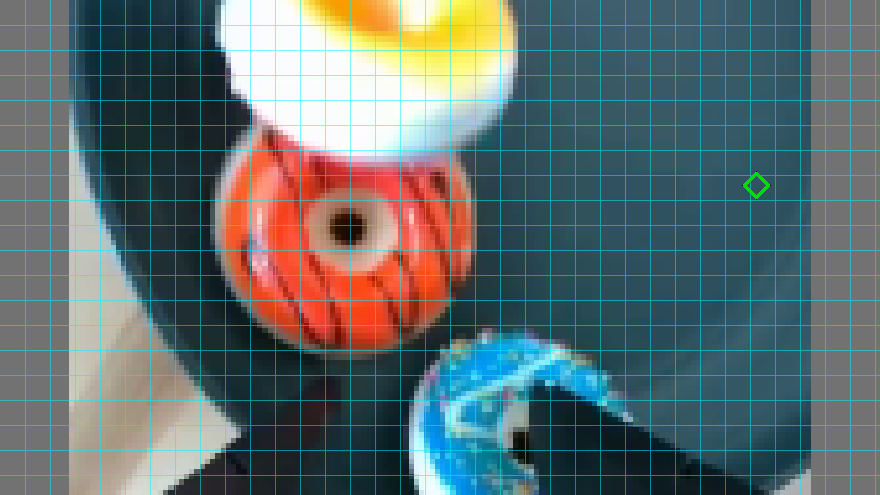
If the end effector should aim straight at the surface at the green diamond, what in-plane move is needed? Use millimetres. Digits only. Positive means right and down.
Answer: (+98, -28)
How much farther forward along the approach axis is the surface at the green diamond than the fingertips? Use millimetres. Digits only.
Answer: 81
